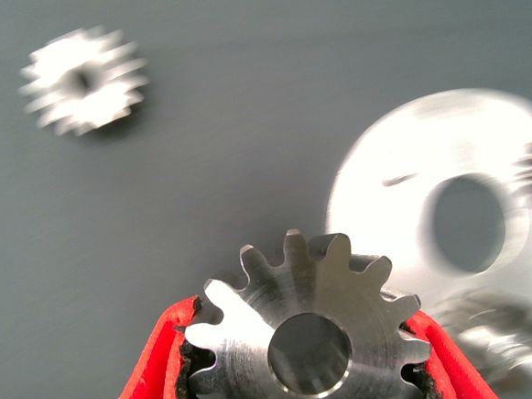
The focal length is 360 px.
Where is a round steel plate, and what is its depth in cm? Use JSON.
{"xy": [392, 183], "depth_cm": 18.7}
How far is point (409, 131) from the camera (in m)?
0.188
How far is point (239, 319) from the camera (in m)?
0.072
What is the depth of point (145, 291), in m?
0.178
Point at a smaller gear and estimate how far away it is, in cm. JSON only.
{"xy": [83, 81], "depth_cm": 16.6}
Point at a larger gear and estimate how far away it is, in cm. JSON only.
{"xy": [313, 345], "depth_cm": 7.4}
